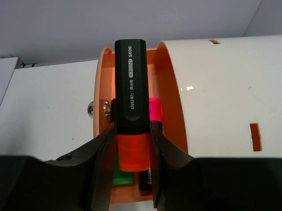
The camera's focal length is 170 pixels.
I need to move sideways to line up with the green-capped marker at (124, 176), and the move is 1 cm left.
I need to move sideways to line up with the pink-capped marker at (155, 110), and the move is 2 cm right.
Measured from the camera, the green-capped marker at (124, 176) is 17 cm away.
Measured along the approach axis, the fingertips are short of the pink-capped marker at (155, 110) by 5 cm.
